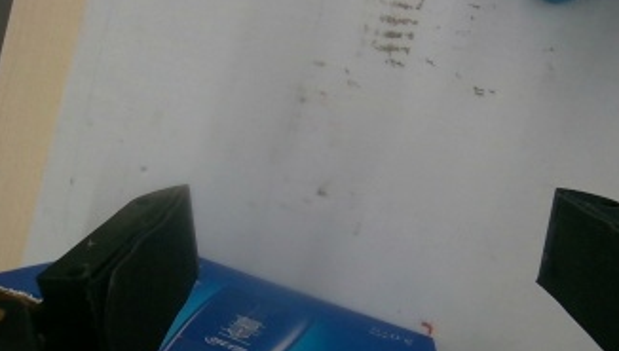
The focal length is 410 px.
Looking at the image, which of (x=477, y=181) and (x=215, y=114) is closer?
(x=477, y=181)

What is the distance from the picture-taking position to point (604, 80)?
11.59 inches

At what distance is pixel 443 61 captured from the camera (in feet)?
1.032

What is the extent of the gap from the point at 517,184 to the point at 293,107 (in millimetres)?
184

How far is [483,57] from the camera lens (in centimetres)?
30.9

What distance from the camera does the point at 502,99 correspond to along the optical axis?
306 millimetres

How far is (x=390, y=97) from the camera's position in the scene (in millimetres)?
321

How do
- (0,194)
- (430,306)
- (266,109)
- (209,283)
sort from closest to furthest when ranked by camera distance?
(209,283) → (430,306) → (266,109) → (0,194)

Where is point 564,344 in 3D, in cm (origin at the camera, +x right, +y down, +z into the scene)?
(19.3, 12.7, 29.5)

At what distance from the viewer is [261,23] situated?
341 mm

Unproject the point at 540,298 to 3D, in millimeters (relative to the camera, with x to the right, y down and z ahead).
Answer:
(175, 93, 299)

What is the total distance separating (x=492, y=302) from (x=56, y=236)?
14.71 inches

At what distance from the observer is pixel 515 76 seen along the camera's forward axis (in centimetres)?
30.5

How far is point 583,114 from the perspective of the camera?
29.6 cm

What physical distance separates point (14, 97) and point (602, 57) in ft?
1.652

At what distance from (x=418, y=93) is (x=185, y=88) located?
192mm

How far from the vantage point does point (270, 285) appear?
1.063 ft

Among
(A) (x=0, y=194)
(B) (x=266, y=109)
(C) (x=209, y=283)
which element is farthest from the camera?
(A) (x=0, y=194)

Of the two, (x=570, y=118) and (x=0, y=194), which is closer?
(x=570, y=118)

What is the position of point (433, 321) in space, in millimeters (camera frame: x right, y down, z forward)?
(97, 114, 312)

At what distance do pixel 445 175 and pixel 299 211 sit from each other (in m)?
0.118

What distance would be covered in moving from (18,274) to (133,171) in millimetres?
144

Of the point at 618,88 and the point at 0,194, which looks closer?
the point at 618,88
